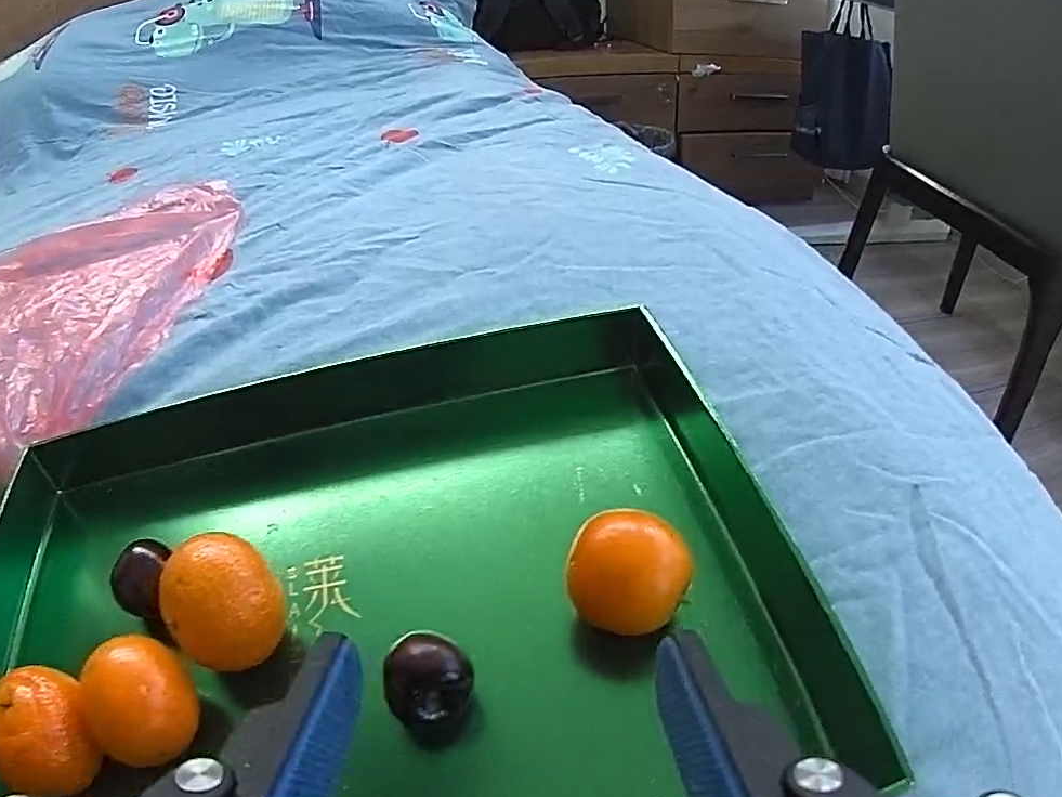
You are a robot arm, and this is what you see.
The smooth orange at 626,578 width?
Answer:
About 3.7 centimeters.
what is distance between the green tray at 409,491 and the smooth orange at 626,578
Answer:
About 10.2 centimeters.
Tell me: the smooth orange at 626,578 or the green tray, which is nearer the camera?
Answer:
The smooth orange.
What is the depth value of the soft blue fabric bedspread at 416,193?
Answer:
About 49.2 centimeters.
